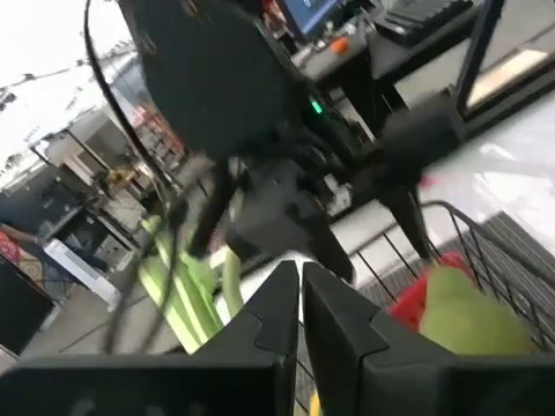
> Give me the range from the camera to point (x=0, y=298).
387.5 centimetres.
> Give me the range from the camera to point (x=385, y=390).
5.0 centimetres.
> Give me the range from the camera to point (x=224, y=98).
16.5 centimetres.
